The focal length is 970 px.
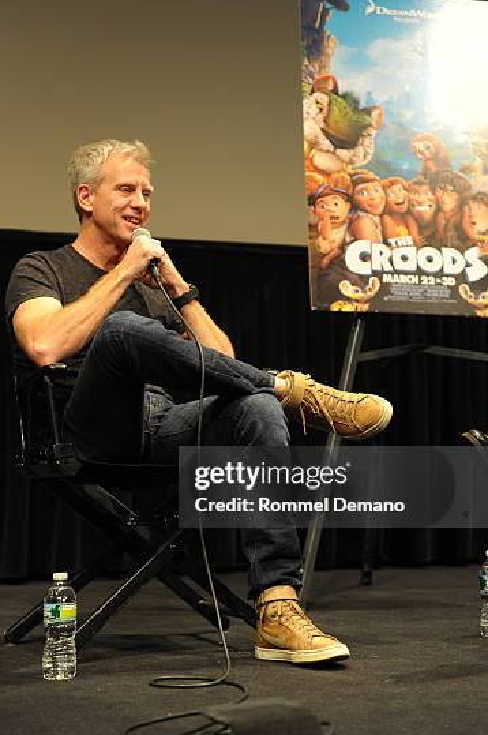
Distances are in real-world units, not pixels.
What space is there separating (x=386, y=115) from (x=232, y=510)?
1454 millimetres

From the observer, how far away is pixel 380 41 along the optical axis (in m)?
3.04

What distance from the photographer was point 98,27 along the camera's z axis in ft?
13.0

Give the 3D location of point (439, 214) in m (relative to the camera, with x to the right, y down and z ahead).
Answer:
(0.61, -0.48, 3.02)

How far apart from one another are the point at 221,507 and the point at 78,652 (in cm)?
46

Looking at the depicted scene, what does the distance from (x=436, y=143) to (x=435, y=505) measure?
5.75ft

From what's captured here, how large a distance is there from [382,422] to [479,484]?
2.28 meters

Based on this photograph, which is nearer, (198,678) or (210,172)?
(198,678)

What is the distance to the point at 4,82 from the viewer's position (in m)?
3.85

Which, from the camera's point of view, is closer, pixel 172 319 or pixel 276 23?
pixel 172 319

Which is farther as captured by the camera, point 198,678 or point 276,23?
point 276,23

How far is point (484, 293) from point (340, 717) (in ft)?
5.86

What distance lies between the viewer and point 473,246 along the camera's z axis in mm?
3038

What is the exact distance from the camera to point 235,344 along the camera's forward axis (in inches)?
159

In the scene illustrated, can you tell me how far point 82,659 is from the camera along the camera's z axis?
2.06m

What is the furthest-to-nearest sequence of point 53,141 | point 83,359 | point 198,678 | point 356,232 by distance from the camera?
point 53,141, point 356,232, point 83,359, point 198,678

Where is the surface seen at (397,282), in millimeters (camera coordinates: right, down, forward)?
(470, -259, 2962)

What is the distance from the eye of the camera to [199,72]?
407 centimetres

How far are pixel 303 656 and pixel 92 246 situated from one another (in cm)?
117

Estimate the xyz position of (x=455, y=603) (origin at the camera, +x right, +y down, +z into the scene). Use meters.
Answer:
(0.66, 0.73, 3.02)

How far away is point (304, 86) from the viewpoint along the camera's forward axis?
295 cm

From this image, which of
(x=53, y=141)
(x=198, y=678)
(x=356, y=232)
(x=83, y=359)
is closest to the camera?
(x=198, y=678)

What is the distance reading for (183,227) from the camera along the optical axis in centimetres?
400
